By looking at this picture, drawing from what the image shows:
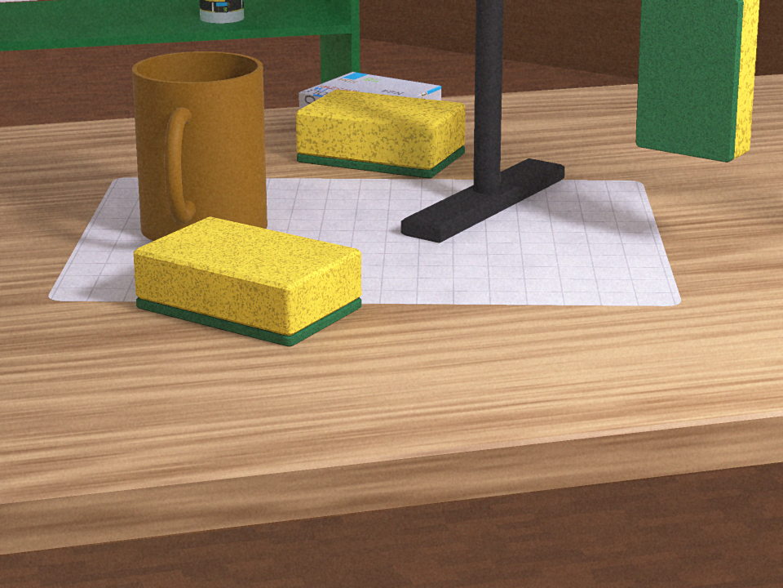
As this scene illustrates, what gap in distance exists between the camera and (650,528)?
243.7 centimetres

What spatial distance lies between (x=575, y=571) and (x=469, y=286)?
1.316m

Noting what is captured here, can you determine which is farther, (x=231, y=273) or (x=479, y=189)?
(x=479, y=189)

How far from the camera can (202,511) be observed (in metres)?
0.856

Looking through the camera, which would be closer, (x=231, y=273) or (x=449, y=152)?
(x=231, y=273)

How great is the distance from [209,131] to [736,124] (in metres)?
0.318

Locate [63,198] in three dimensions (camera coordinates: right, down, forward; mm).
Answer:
(-223, -64, 1238)

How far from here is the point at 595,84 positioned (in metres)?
4.610

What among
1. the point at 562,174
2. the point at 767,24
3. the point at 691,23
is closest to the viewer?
the point at 691,23

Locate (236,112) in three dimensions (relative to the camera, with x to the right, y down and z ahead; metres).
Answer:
(-0.095, -0.112, 1.123)

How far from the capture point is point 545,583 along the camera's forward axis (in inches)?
90.72

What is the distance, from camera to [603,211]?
1.208 meters

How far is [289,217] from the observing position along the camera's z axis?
119.9 centimetres

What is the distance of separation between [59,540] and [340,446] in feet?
0.458

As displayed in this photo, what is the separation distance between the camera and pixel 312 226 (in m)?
1.182

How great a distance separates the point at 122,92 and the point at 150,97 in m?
3.489

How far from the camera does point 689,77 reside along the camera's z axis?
1.076m
